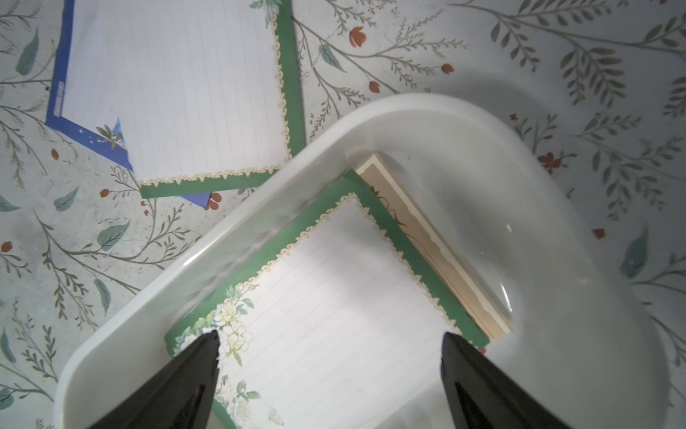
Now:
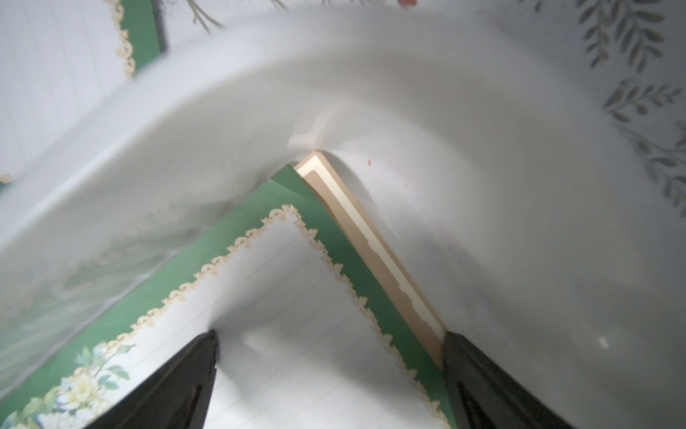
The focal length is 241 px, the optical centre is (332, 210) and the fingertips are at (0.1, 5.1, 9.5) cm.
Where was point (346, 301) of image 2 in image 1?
[389, 254]
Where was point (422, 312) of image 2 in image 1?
[447, 256]
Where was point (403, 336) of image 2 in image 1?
[429, 275]
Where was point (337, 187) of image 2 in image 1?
[388, 174]
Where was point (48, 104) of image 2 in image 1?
[237, 131]
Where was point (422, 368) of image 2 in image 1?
[442, 296]
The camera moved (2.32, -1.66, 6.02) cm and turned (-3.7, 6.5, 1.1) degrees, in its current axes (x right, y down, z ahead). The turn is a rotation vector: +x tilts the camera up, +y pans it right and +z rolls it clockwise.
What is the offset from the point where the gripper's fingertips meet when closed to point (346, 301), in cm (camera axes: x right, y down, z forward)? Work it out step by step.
Match in image 1: (389, 254)
Lens distortion: small
Corrected for the turn = (389, 254) rotated by (3.7, -6.5, -1.1) degrees = (361, 237)
Parallax in y = 237 - 301 = -64 px
Pixels from centre = 237 - 210 = 27 px
Depth = (focal length · move down - pixels from centre · move ahead) / parallax = (241 · (-1.66) - 27 · 6.02) / (-64) = (-400.06 - 162.54) / (-64) = -562.6 / (-64) = 8.8 cm
Right of the camera ≈ 0.5 cm
Down from the camera ≈ 3.1 cm
Offset = (right, down, depth) - fingertips = (0.5, 3.1, 8.8) - (0.1, 5.1, 9.5) = (0.4, -2.0, -0.7) cm
Would the fingertips close on that exact spot? no
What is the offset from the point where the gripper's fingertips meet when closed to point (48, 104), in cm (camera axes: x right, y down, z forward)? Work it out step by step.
Match in image 1: (237, 131)
Lens distortion: small
Corrected for the turn = (237, 131) rotated by (3.7, -6.5, -1.1) degrees = (199, 111)
Parallax in x = 199 - 48 = 151 px
Pixels from centre = 199 - 332 = -133 px
Depth = (focal length · move right - pixels from centre · move ahead) / parallax = (241 · 2.32 - (-133) · 6.02) / 151 = (559.12 - (-800.66)) / 151 = 1359.78 / 151 = 9.0 cm
Right of the camera ≈ -10.7 cm
Down from the camera ≈ -3.7 cm
Offset = (right, down, depth) - fingertips = (-10.7, -3.7, 9.0) - (0.1, 5.1, 9.5) = (-10.8, -8.8, -0.5) cm
Would the fingertips close on that exact spot? no
